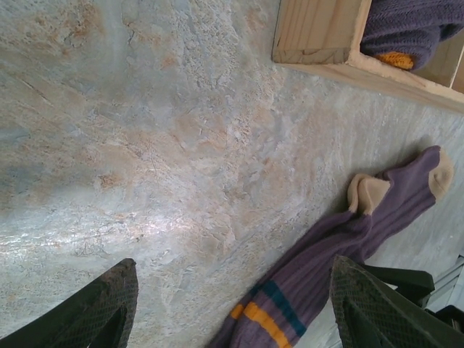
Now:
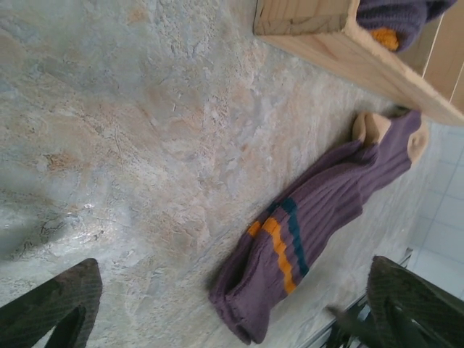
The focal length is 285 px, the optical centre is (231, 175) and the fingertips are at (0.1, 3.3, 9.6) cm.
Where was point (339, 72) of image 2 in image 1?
[362, 85]
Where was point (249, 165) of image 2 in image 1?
[272, 177]
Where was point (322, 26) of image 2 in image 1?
[329, 58]
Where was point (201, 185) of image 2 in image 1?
[226, 195]
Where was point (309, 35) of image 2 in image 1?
[319, 64]
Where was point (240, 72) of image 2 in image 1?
[260, 95]
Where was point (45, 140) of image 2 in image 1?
[99, 165]
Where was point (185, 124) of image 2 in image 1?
[211, 144]
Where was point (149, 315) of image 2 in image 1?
[182, 305]
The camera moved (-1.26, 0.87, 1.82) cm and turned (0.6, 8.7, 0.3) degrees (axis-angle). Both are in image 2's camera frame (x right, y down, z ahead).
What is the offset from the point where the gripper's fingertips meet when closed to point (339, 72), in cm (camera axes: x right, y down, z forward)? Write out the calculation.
Same point in image 1: (362, 85)
Lens distortion: small
With the camera's turn undone = (362, 85) rotated by (-0.6, -8.7, -0.3) degrees = (312, 93)
Shift in x = 312 - 339 = -27 px
Pixels from centre = 312 - 231 = 81 px
Depth = (focal length * move right - pixels from centre * move ahead) / shift = (285 * (-1.26) - 81 * 1.82) / (-27) = (-359.1 - 147.42) / (-27) = -506.52 / (-27) = 18.8 cm
Right of the camera = (x - centre x) * depth / focal length = (339 - 231) * 18.8 / 285 = 7.1 cm
Down from the camera = (y - centre y) * depth / focal length = (72 - 175) * 18.8 / 285 = -6.8 cm
Offset = (right, down, depth) - fingertips = (7.1, -6.8, 18.8) - (0.1, 3.3, 9.6) = (7.0, -10.1, 9.2) cm
Between the fingers? no
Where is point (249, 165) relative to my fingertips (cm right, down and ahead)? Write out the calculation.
Same point in image 1: (272, 177)
Lens distortion: small
With the camera's turn undone = (272, 177) rotated by (-0.6, -8.7, -0.3) degrees = (228, 180)
Shift in x = 228 - 249 = -21 px
Pixels from centre = 228 - 231 = -3 px
Depth = (focal length * move right - pixels from centre * move ahead) / shift = (285 * (-1.26) - (-3) * 1.82) / (-21) = (-359.1 - (-5.46)) / (-21) = -353.64 / (-21) = 16.8 cm
Right of the camera = (x - centre x) * depth / focal length = (249 - 231) * 16.8 / 285 = 1.1 cm
Down from the camera = (y - centre y) * depth / focal length = (165 - 175) * 16.8 / 285 = -0.6 cm
Offset = (right, down, depth) - fingertips = (1.1, -0.6, 16.8) - (0.1, 3.3, 9.6) = (1.0, -3.9, 7.2) cm
Between the fingers? no
